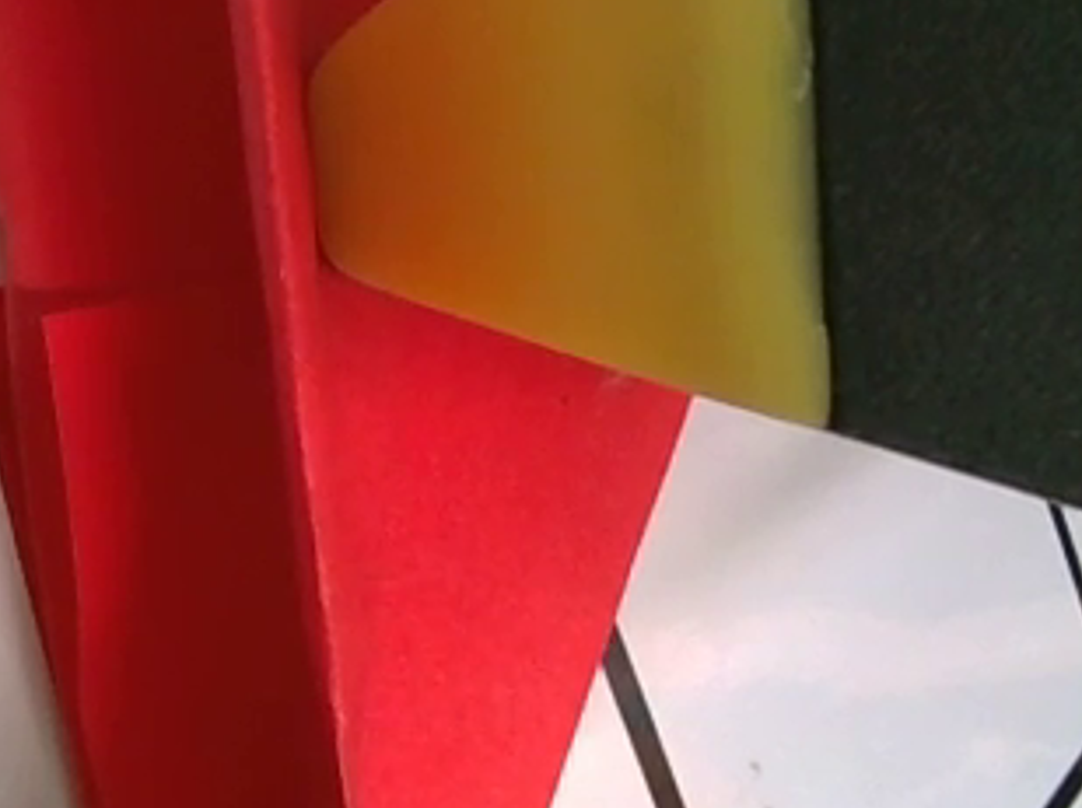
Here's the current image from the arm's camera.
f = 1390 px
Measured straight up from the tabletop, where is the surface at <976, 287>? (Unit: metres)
The surface at <976, 287> is 0.056 metres above the tabletop.

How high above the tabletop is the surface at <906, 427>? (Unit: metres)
Measured up from the tabletop, the surface at <906, 427> is at 0.051 metres.

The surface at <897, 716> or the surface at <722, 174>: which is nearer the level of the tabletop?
Of the surface at <897, 716> and the surface at <722, 174>, the surface at <897, 716> is lower.

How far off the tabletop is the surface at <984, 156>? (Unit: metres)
Measured up from the tabletop, the surface at <984, 156> is at 0.057 metres.

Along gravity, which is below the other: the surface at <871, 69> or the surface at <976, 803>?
The one that's lower is the surface at <976, 803>.

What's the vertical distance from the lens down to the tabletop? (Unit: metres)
The lens's height over the tabletop is 0.085 metres.

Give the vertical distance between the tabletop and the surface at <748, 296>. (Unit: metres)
The surface at <748, 296> is 0.047 metres above the tabletop.

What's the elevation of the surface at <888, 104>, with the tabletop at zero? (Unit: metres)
Relative to the tabletop, the height of the surface at <888, 104> is 0.054 metres.

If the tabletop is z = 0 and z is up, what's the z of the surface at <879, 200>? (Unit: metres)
Relative to the tabletop, the height of the surface at <879, 200> is 0.053 metres.

